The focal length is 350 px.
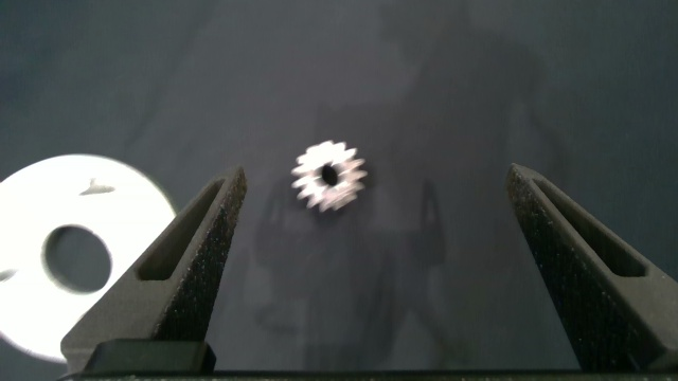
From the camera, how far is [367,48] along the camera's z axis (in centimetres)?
23.7

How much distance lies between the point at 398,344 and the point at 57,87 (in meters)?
0.298

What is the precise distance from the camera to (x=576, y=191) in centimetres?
24.5

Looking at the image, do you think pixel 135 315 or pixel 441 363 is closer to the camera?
pixel 135 315

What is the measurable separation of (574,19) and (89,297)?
389mm

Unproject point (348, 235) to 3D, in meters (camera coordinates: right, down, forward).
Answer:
(0.003, 0.031, 0.243)

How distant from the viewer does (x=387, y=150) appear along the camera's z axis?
0.241 m

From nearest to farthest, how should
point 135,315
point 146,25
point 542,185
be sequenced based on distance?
1. point 135,315
2. point 542,185
3. point 146,25

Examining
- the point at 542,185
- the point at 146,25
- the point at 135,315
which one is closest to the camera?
the point at 135,315

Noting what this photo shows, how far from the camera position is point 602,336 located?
7.7cm

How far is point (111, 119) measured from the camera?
23.5cm

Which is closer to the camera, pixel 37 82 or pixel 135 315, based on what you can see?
pixel 135 315

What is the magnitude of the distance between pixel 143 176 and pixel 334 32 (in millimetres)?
164

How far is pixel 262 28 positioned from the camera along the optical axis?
0.235 m

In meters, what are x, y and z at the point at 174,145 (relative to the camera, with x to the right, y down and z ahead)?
(-0.117, -0.031, 0.237)

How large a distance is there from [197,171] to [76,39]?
0.398 ft

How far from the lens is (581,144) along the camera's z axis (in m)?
0.243

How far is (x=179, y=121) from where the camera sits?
236 mm

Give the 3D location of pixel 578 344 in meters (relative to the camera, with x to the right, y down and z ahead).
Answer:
(0.059, 0.039, 0.085)

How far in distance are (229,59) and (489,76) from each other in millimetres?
181

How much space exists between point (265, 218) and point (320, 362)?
0.366ft

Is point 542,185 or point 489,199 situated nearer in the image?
point 542,185

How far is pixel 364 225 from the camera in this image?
9.57 inches
